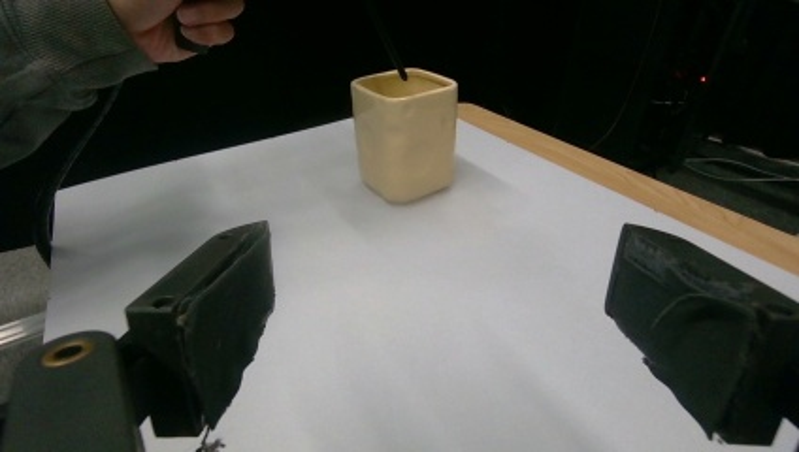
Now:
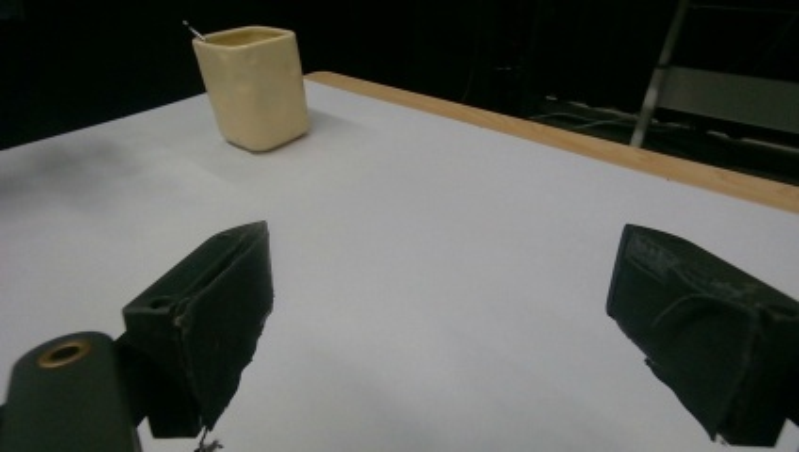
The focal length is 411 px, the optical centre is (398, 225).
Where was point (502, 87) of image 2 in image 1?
[656, 123]
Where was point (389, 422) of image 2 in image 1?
out of view
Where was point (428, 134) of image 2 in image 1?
[589, 211]
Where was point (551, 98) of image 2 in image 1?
[714, 140]
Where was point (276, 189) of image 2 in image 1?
[410, 256]
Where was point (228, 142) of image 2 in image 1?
[367, 185]
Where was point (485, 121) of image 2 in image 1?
[657, 196]
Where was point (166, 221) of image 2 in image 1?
[297, 275]
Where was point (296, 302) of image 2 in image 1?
[421, 429]
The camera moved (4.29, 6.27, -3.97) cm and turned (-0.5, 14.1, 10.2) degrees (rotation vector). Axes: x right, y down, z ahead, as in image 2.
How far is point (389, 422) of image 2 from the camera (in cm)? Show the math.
Same point in image 1: out of view, so can't triangulate
Depth by eye ≈ 20.1 cm
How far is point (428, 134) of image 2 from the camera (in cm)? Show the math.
Same point in image 1: (589, 211)
Lens distortion: small
With the camera's turn undone = (589, 211) rotated by (0.5, -14.1, -10.2) degrees = (472, 186)
Disparity in y = 186 − 134 = 52 px
Pixels from centre = 186 − 225 = -39 px
Depth = (focal length × move down − pixels from centre × move ahead) ÷ disparity = (411 × 6.27 − (-39) × (-3.97)) ÷ 52 = (2576.97 − 154.83) ÷ 52 = 2422.14 ÷ 52 = 46.6 cm
